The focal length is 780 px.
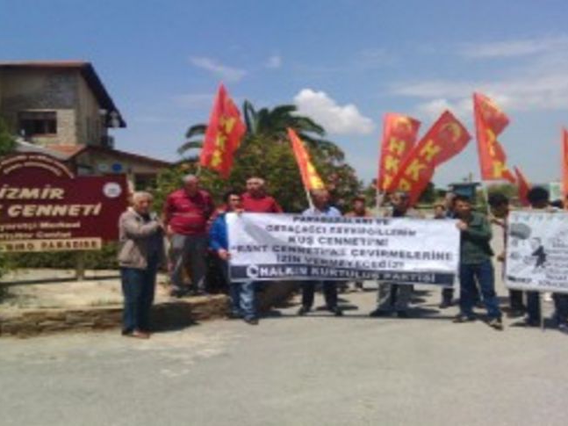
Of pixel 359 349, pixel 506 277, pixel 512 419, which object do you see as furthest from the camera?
pixel 506 277

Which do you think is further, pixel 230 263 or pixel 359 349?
pixel 230 263

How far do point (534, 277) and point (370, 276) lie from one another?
2092mm

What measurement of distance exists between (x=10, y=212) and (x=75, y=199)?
989 millimetres

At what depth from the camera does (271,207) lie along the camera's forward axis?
10726mm

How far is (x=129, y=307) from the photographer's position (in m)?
8.85

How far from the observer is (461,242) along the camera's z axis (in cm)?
1009

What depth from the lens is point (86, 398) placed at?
627 cm

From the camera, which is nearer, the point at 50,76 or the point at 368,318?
the point at 368,318

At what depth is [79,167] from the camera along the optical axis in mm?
33659

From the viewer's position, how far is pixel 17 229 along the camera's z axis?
1173 cm

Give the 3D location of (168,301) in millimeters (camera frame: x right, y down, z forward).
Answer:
(-1440, 1111, 9790)

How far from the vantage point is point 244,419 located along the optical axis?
5.78m

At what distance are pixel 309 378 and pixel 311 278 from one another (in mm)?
3547

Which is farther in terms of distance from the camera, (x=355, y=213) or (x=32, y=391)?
(x=355, y=213)

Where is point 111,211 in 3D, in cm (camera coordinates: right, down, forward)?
(-270, -3, 1223)

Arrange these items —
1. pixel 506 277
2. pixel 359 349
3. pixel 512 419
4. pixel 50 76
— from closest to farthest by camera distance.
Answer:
pixel 512 419
pixel 359 349
pixel 506 277
pixel 50 76

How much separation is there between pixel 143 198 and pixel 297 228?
247 centimetres

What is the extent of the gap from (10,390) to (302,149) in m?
7.90

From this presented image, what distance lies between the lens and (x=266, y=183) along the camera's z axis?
50.3 feet

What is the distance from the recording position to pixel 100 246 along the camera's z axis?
40.2ft

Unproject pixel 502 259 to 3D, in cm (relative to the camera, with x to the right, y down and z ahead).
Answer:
(292, 62, 1059)

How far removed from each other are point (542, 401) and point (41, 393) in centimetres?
406
